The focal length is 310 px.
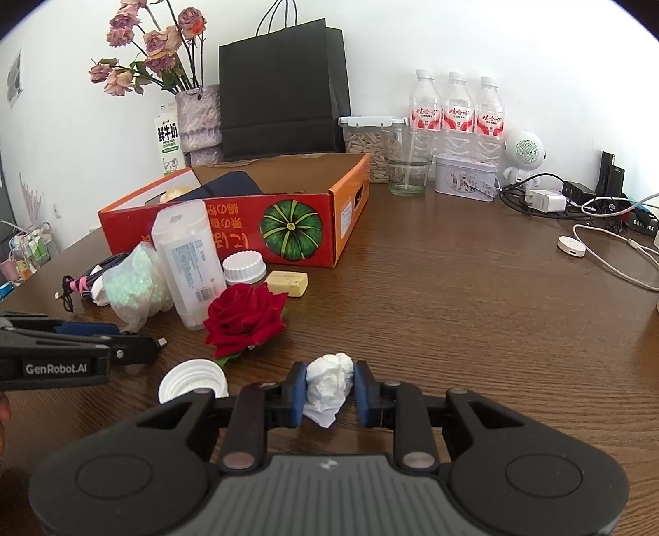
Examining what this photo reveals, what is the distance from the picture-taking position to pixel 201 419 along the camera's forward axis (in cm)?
7.4

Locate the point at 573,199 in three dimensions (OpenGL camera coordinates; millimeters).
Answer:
(480, 194, -439)

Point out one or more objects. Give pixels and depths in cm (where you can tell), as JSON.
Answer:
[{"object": "crumpled white tissue wad", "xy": [330, 386], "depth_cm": 13.5}, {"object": "white lid", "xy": [244, 268], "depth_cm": 26.0}, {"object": "white cap", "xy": [192, 384]}, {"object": "black bag", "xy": [282, 91], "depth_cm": 47.3}, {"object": "yellow block", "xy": [287, 283], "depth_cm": 24.1}]

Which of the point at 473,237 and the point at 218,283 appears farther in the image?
the point at 473,237

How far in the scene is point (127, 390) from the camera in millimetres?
168

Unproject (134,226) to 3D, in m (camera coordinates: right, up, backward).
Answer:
(-0.235, 0.085, -0.307)

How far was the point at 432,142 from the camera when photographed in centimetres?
46.2

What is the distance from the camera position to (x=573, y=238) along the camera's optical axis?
0.327 m

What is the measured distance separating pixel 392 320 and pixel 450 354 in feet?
0.164

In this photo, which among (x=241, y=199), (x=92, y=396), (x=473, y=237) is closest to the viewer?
(x=92, y=396)

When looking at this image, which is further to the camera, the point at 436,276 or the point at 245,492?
the point at 436,276

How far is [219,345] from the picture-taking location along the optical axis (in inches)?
7.21

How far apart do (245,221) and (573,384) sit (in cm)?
29.6

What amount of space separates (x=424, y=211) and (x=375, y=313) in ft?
0.790

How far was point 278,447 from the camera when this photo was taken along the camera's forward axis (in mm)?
139

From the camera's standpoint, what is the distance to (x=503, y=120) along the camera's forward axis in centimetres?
43.1

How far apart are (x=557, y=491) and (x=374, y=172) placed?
547 mm

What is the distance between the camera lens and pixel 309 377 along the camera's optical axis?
135 mm
